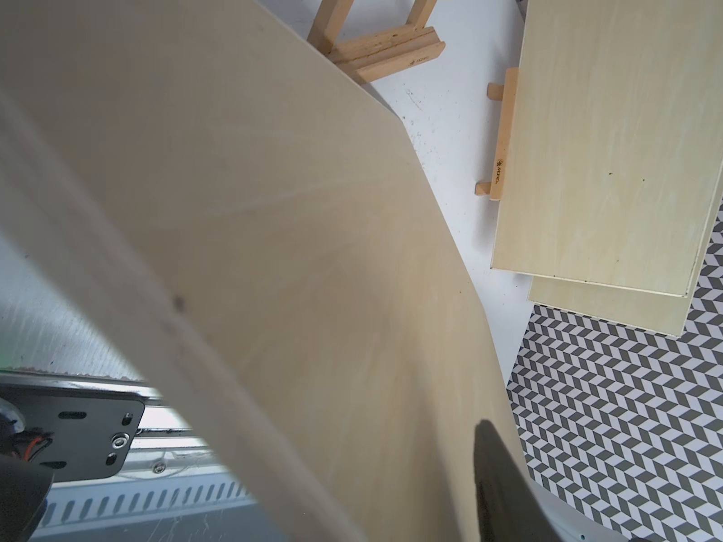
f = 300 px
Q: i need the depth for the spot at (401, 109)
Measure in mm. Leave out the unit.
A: 445
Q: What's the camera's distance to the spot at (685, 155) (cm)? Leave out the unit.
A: 35.9
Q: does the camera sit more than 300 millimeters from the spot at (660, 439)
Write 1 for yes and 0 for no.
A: 1
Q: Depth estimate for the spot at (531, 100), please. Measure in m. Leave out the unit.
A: 0.478
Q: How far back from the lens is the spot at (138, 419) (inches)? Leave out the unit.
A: 11.7
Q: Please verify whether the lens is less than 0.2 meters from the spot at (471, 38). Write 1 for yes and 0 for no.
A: 0
